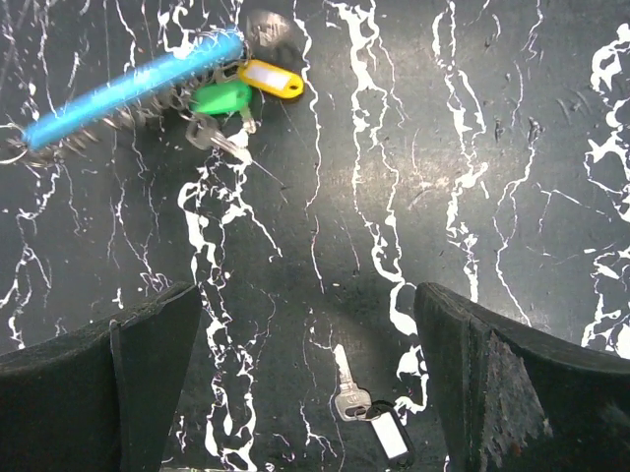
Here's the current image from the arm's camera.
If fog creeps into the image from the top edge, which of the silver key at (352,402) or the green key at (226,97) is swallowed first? The green key.
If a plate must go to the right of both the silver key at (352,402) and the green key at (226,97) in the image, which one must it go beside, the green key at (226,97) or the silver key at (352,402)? The silver key.
